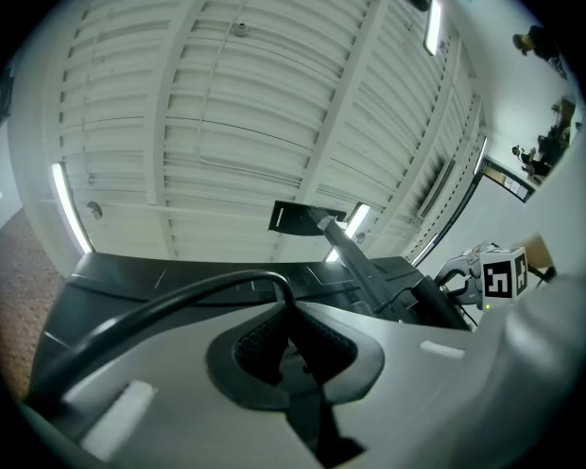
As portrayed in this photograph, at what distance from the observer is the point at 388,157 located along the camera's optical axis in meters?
1.63

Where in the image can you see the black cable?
(167,307)

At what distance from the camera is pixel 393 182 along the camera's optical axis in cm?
193.9

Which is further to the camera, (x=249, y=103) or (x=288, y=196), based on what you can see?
(x=288, y=196)

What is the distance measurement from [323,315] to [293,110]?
1.52 meters

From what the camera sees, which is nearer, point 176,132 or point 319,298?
point 319,298

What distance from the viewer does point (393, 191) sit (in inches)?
81.58

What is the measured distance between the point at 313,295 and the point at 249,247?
5.694 feet

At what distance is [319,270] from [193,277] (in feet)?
0.99

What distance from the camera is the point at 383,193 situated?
2.03m

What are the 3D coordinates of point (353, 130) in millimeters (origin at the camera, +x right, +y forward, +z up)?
(675, 1291, 1143)

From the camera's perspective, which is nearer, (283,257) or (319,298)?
(319,298)

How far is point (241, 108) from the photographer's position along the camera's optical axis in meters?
0.92

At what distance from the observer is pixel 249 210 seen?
155.4 centimetres

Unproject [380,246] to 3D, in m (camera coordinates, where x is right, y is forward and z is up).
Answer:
(1.930, 2.880, -0.264)

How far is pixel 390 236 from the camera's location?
2780mm

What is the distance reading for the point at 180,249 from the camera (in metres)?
1.57

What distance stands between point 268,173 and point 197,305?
1.38 meters
